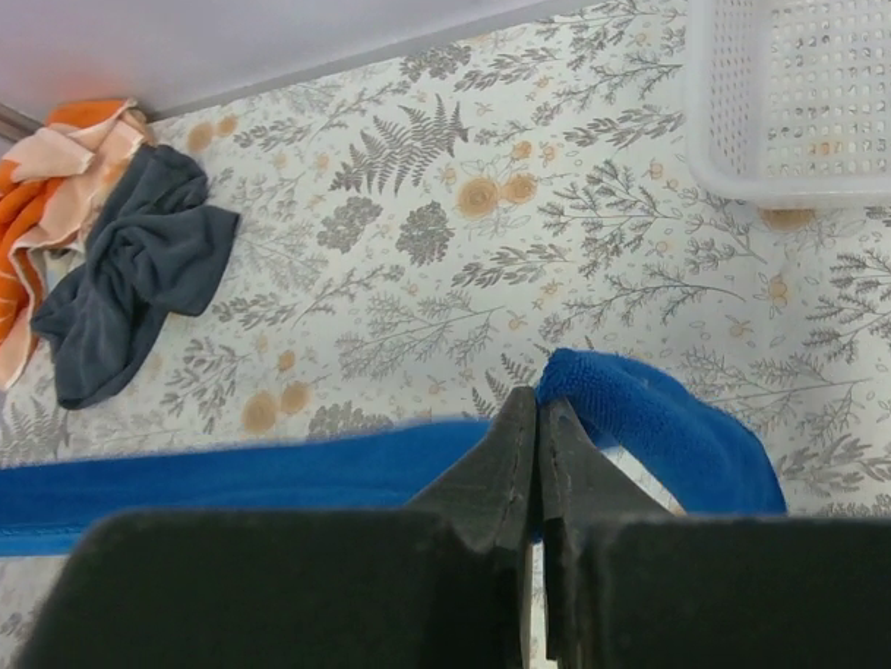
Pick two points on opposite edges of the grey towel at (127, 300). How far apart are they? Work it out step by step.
Real size: about 27.8 cm
Opposite edges: (62, 404), (204, 177)
Size in pixels = sqrt((204 - 62)^2 + (404 - 177)^2) = 268 px
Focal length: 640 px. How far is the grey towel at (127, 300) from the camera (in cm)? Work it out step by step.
Distance = focal length * real size / size in pixels = 640 * 27.8 / 268 = 66.4 cm
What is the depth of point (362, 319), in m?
0.583
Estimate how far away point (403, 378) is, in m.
0.551
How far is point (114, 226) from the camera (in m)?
0.626
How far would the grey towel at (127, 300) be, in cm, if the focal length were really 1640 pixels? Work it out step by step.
Distance = focal length * real size / size in pixels = 1640 * 27.8 / 268 = 170.1 cm
